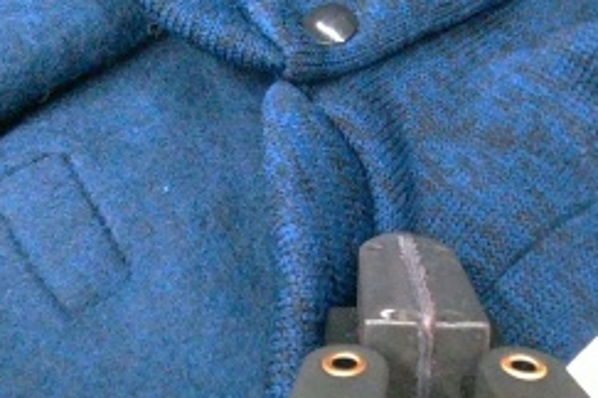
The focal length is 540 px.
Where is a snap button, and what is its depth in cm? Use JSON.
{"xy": [328, 23], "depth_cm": 12.6}
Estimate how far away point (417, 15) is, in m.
0.13
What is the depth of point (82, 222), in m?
0.12
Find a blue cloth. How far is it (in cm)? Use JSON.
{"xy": [121, 165], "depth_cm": 12.9}
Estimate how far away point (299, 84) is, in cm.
13.0
